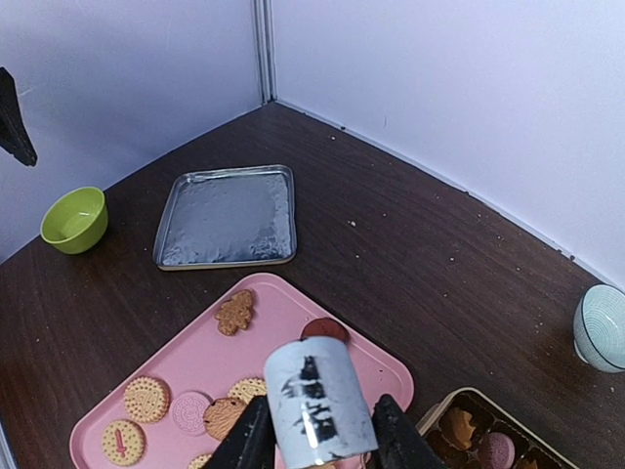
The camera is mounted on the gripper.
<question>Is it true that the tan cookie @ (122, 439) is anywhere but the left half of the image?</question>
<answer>No.</answer>
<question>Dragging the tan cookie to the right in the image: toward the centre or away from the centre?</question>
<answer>Toward the centre.</answer>
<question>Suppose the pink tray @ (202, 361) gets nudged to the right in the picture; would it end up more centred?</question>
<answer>Yes.</answer>
